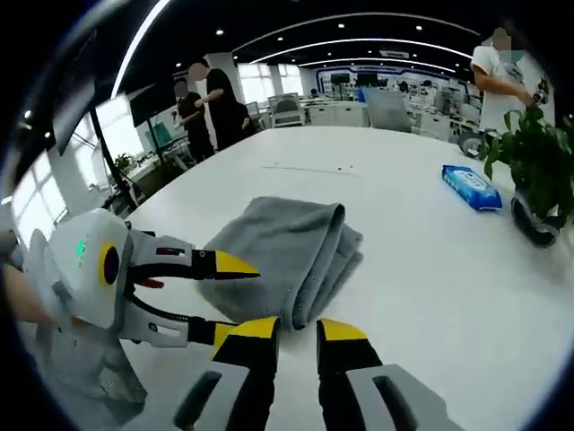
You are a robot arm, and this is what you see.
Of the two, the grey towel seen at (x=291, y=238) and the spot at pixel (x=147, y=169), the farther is the spot at pixel (x=147, y=169).
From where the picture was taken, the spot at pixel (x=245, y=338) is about 8.1 centimetres away.
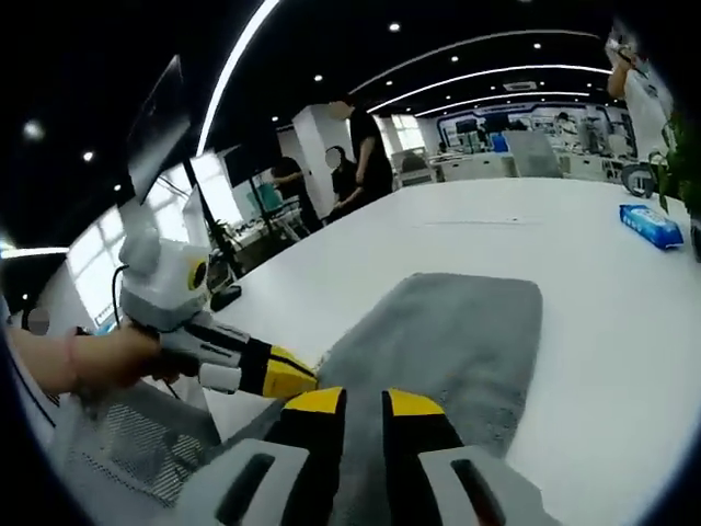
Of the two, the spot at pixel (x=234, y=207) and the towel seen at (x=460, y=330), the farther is the spot at pixel (x=234, y=207).
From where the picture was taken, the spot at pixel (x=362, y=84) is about 320.0 centimetres away.
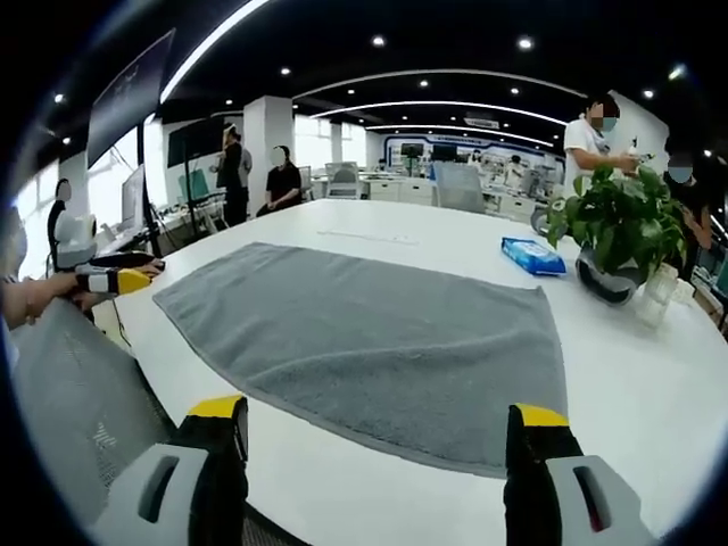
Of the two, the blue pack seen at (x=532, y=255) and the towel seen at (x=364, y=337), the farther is the blue pack.
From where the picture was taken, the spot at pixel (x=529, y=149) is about 447.0 centimetres away.
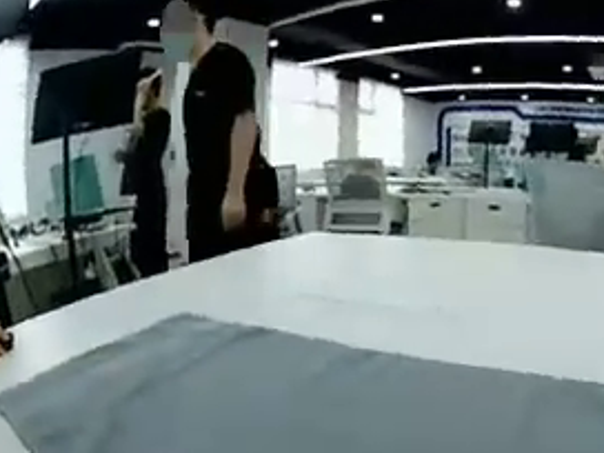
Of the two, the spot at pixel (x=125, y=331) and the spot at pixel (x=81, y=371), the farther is the spot at pixel (x=125, y=331).
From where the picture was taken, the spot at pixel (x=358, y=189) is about 307.6 centimetres away.
